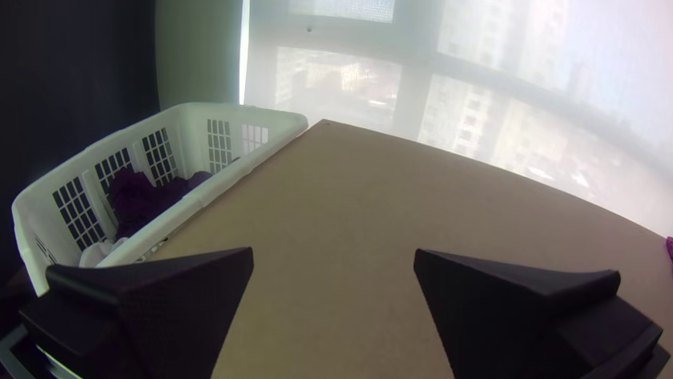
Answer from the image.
Q1. How far is the point at column 149, row 139 from where the picture was taken? Reply in plain English.
A1. Roughly 22.2 in.

Q2. Guess how far the point at column 465, row 192 is from the lens. Reply in plain English.
A2. The camera is 16.2 in from the point at column 465, row 192.

Q3. Which one is more distant from the lens: the point at column 380, row 123 or the point at column 447, row 152? Reply in plain English.
A3. The point at column 380, row 123, it's more distant.

Q4. The point at column 465, row 354 is how far from the camera? Reply in plain English.
A4. It's 2.6 in away.

Q5. I'd like the distance from the camera to the point at column 329, row 145. Reply in plain English.
A5. Estimated at 19.5 in.

Q6. I'd like the distance from the camera to the point at column 207, row 77. Reply in plain English.
A6. Close to 36.0 in.

